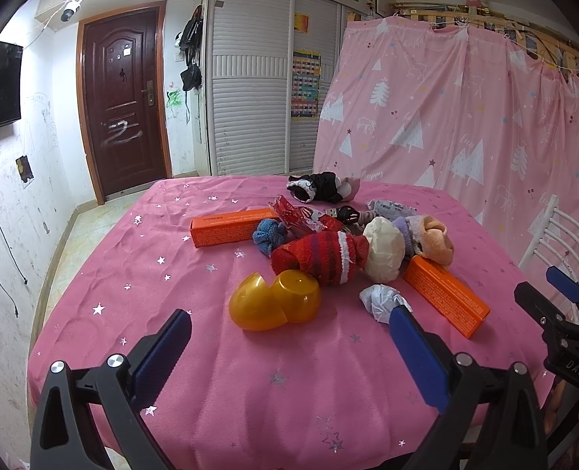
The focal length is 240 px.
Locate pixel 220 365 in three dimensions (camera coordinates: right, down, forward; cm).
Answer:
(-4.5, 8.5, 13.4)

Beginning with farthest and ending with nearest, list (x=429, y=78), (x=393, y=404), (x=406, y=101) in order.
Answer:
(x=406, y=101)
(x=429, y=78)
(x=393, y=404)

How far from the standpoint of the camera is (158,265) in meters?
0.210

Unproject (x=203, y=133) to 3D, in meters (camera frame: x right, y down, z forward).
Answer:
(-0.722, -0.857, 1.777)

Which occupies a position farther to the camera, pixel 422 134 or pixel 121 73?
pixel 121 73

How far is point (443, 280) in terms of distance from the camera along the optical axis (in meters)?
0.176

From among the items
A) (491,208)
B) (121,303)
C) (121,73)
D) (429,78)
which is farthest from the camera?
(121,73)

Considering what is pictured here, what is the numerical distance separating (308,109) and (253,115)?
1.943ft

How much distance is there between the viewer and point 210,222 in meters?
0.233

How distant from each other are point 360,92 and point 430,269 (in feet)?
4.900

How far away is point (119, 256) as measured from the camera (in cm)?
21.6

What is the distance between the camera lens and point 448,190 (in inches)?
39.28

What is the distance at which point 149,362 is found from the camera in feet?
0.215

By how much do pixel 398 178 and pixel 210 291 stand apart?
1304 millimetres

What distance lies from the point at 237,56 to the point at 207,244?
6.268 feet

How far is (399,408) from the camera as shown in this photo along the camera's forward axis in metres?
0.107

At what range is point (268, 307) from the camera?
0.480 feet

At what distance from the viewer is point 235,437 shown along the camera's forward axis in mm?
94

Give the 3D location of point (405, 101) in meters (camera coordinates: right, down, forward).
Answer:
(0.650, -0.756, 1.072)

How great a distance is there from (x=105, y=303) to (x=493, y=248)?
1.612 feet

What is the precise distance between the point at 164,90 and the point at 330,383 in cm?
252.9

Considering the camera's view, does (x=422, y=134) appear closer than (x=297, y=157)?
Yes

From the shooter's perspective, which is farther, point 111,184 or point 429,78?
point 111,184
